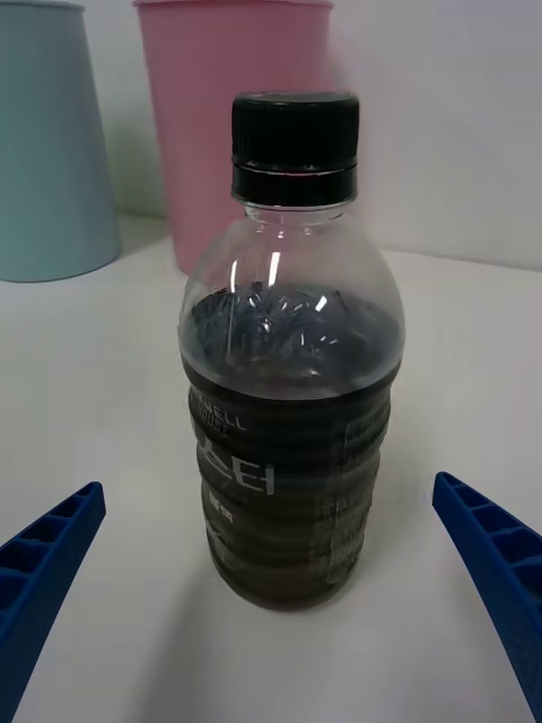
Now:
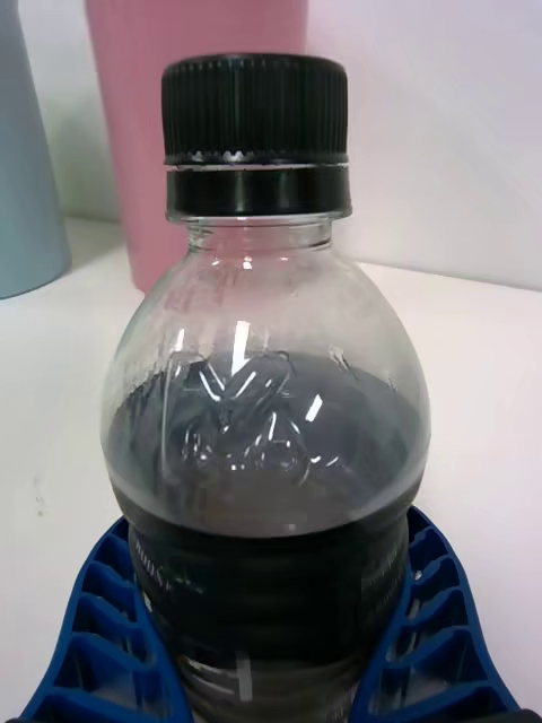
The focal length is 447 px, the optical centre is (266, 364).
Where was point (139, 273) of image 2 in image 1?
[181, 257]
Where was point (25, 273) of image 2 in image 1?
[85, 257]
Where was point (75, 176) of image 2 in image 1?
[127, 177]
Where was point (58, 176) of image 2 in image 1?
[112, 177]
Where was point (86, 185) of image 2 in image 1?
[136, 185]
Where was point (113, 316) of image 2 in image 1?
[158, 293]
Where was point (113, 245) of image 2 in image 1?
[159, 237]
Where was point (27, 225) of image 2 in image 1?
[89, 215]
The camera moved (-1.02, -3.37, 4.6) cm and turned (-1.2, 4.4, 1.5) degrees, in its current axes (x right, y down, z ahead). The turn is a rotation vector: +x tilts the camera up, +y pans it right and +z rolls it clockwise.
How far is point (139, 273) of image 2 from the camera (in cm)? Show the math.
Same point in image 1: (181, 257)
Lens distortion: small
Without the rotation = (181, 257) rotated by (1.2, -4.4, -1.5) degrees = (141, 248)
Disparity in y = 248 − 273 = -25 px
Pixels from centre = 248 − 364 = -116 px
Depth = (focal length × move down − pixels from centre × move ahead) / disparity = (447 × (-3.37) − (-116) × 4.6) / (-25) = (-1506.39 − (-533.6)) / (-25) = -972.79 / (-25) = 38.9 cm
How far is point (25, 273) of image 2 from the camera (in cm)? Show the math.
Same point in image 1: (85, 257)
Lens distortion: small
Without the rotation = (85, 257) rotated by (1.2, -4.4, -1.5) degrees = (40, 248)
Disparity in y = 248 − 273 = -25 px
Pixels from centre = 248 − 364 = -116 px
Depth = (focal length × move down − pixels from centre × move ahead) / disparity = (447 × (-3.37) − (-116) × 4.6) / (-25) = (-1506.39 − (-533.6)) / (-25) = -972.79 / (-25) = 38.9 cm
